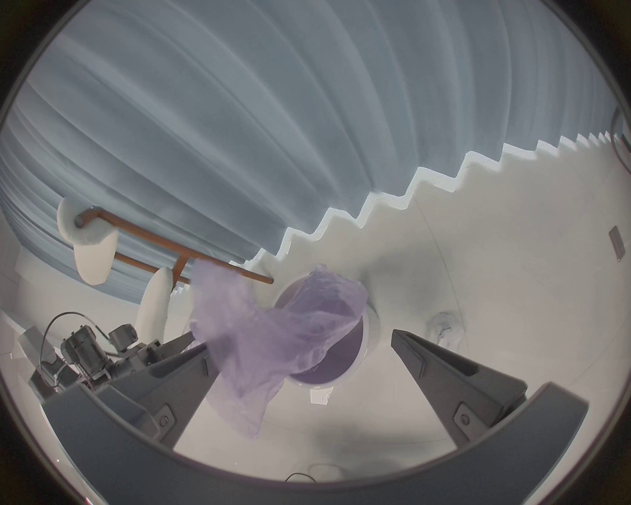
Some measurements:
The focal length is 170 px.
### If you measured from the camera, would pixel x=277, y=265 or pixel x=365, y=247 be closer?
pixel x=365, y=247

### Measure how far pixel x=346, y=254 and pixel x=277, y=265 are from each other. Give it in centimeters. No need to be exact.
33

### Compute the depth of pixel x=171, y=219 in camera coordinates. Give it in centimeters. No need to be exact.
52

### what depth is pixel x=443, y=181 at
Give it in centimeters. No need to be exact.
45

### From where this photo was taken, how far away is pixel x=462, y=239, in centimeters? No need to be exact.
38

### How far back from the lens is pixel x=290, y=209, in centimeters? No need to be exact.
56

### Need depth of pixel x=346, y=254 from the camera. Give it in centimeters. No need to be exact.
59

